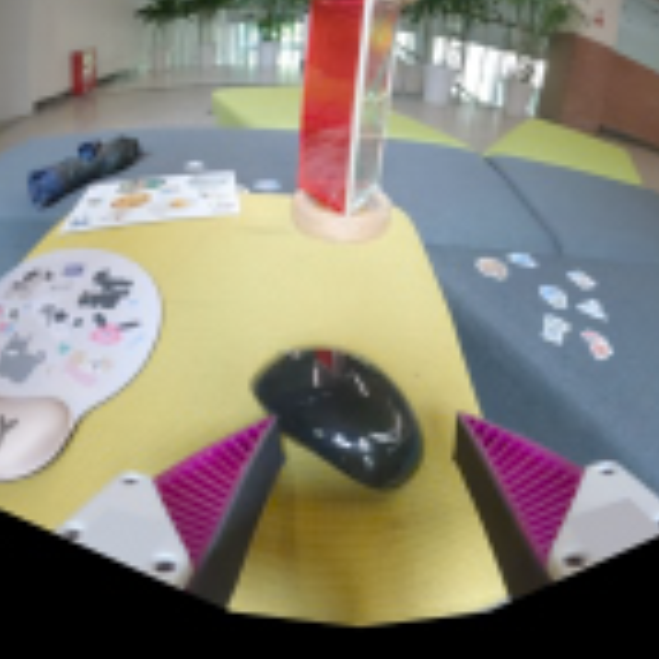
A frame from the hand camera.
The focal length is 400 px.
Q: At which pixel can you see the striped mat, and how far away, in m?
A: not in the image
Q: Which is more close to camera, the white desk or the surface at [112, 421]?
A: not in view
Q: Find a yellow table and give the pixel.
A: [306, 292]
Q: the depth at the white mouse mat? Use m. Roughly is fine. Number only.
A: 0.24
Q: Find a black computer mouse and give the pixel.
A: [338, 421]
